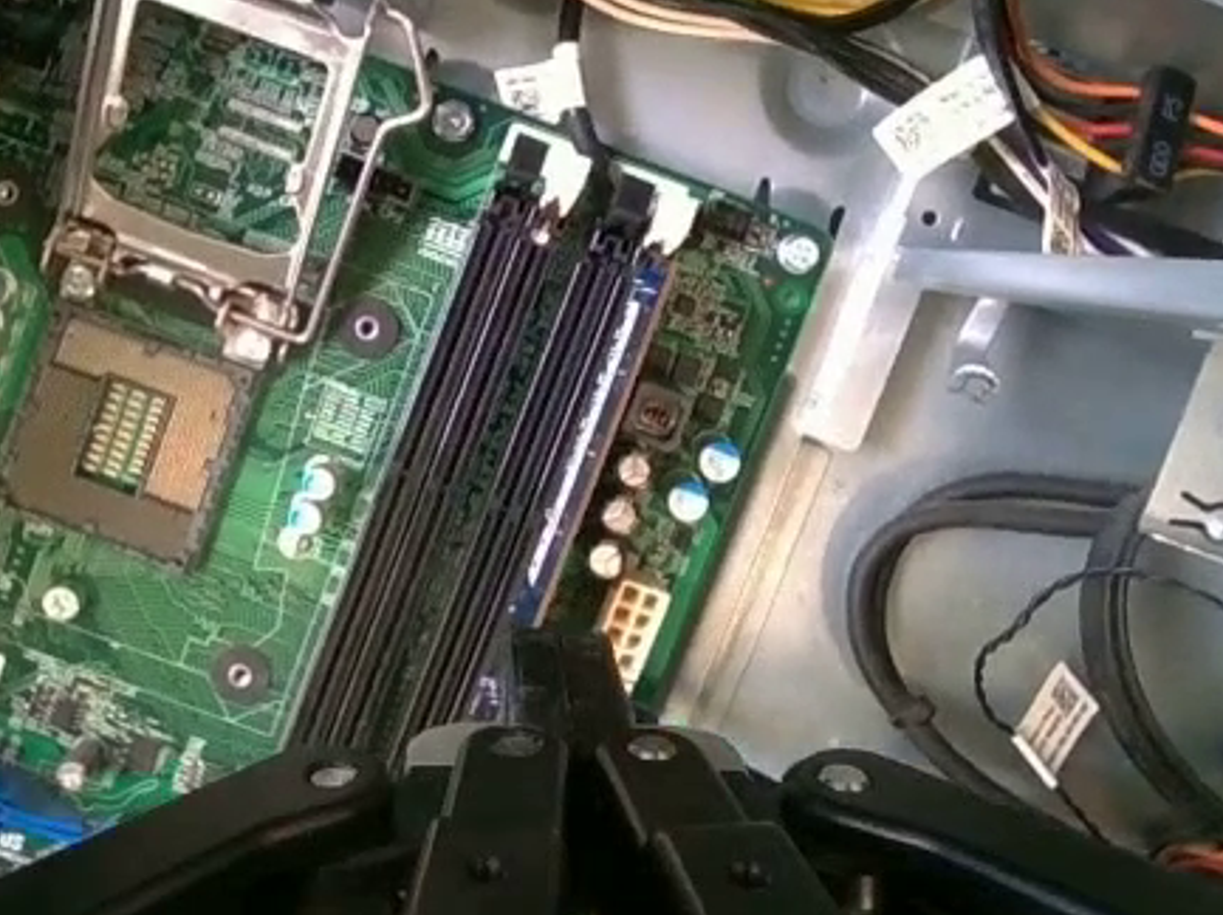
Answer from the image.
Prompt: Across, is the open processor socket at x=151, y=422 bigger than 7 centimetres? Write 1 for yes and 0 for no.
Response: 0

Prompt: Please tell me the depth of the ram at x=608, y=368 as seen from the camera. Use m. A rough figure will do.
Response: 0.20 metres.

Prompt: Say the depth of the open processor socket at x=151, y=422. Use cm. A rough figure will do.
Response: 22 centimetres.

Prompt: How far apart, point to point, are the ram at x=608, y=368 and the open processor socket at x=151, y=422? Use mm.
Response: 91 millimetres.

